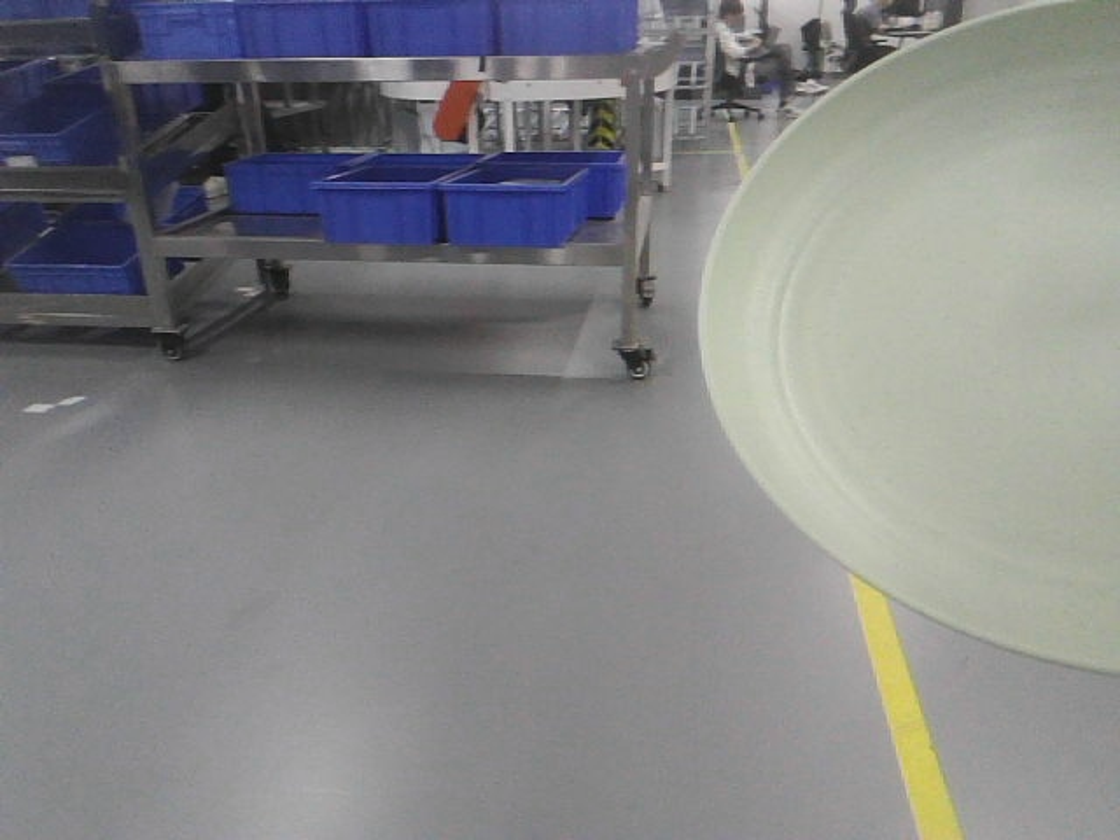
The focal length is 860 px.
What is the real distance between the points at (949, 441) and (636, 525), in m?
1.600
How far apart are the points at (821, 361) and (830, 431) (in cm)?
2.7
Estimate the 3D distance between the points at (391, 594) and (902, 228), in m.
1.471
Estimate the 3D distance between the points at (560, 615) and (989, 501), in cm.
136.5
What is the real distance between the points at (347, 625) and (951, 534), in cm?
143.7
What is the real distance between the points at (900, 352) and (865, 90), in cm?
10.1
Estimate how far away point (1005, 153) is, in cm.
30.1
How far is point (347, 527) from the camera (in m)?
1.861
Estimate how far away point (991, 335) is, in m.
0.265
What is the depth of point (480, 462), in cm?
207.7
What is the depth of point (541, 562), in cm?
172.7
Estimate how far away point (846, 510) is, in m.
0.253
